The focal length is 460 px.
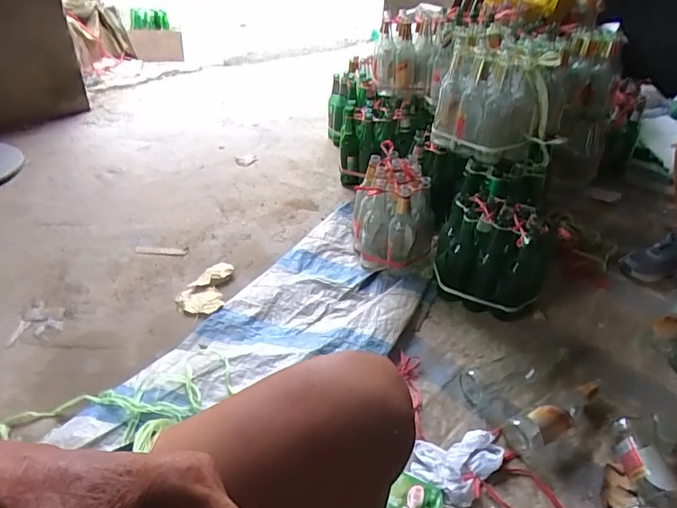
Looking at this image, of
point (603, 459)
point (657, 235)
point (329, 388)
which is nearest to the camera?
point (329, 388)

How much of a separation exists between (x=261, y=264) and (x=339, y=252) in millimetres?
246

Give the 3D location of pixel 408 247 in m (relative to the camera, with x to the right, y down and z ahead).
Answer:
(0.205, -0.018, 1.359)

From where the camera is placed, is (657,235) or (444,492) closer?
(444,492)

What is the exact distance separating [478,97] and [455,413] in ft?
2.939

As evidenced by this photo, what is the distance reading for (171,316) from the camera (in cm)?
121.9

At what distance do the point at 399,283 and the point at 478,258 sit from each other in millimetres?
228

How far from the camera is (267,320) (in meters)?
1.165

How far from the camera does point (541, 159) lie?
56.59 inches

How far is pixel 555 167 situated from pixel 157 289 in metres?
1.516

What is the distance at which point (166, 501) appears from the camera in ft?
0.684

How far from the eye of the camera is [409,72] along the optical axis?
192.7cm

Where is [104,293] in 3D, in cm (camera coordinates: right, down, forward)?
(-63.9, 10.8, 126.5)

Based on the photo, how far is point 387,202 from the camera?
1316 mm

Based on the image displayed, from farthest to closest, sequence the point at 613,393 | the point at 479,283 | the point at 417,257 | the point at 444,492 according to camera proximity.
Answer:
the point at 417,257, the point at 479,283, the point at 613,393, the point at 444,492

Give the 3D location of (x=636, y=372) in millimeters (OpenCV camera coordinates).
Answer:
(716, 284, 1114)

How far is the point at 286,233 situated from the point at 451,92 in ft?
2.301

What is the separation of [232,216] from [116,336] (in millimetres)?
654

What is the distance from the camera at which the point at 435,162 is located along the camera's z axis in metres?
1.506

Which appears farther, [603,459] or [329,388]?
[603,459]

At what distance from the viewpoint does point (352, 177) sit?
6.158 feet

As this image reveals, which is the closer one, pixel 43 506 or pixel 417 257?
pixel 43 506

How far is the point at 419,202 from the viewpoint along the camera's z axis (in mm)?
1291
